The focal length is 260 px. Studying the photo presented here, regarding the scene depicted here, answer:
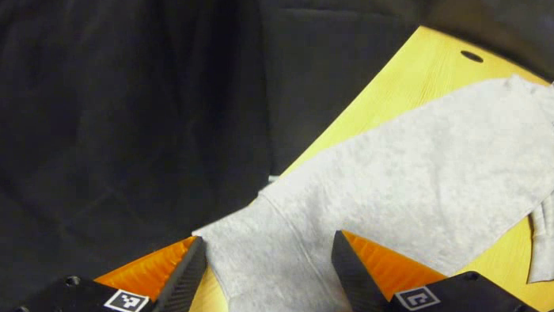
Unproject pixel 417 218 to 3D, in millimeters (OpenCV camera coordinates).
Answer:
(107, 56, 167)

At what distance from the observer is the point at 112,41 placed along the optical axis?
0.823 feet

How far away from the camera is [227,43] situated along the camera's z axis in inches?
18.68

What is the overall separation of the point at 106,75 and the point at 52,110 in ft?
0.319

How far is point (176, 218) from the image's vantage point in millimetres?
588

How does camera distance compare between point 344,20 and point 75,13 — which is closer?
point 75,13

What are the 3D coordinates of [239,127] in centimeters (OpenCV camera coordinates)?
(-10.0, -8.4, 66.2)

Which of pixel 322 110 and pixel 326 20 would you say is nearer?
pixel 326 20

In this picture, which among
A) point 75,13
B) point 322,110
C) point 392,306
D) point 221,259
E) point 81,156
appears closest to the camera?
point 392,306

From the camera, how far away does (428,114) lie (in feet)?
0.801

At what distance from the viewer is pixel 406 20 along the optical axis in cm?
47.8

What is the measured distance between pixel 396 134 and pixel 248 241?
0.568ft

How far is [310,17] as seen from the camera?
20.57 inches

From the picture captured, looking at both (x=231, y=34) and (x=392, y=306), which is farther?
(x=231, y=34)

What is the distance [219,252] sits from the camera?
0.472ft

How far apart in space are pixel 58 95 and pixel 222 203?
589 millimetres

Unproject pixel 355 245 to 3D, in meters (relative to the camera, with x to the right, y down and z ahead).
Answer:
(0.044, 0.057, 0.128)

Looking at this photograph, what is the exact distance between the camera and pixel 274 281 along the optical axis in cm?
13.4

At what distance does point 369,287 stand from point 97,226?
503 mm

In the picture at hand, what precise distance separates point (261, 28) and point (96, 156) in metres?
0.498

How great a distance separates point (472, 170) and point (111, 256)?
67.2cm

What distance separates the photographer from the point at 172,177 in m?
0.510

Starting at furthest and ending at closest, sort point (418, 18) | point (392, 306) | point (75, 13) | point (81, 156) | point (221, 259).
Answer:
1. point (418, 18)
2. point (81, 156)
3. point (75, 13)
4. point (221, 259)
5. point (392, 306)
